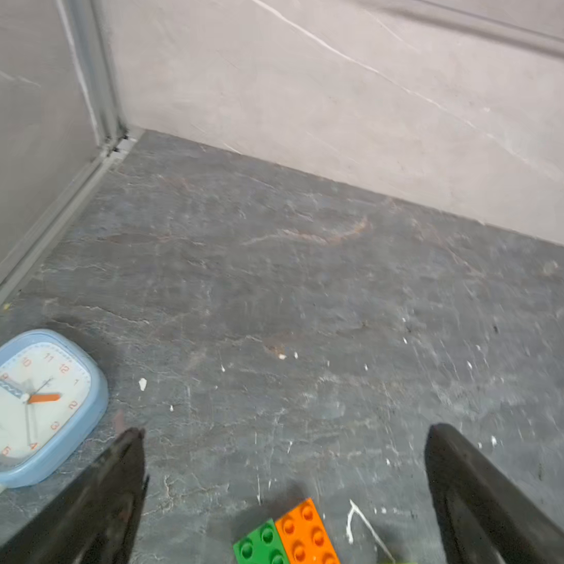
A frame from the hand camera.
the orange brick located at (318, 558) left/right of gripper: Right.
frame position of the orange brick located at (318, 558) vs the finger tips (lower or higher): Lower.
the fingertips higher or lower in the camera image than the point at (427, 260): Lower.
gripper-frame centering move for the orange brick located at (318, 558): 2.1 cm to the right, 20.4 cm down.
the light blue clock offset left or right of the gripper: 19.9 cm to the left.
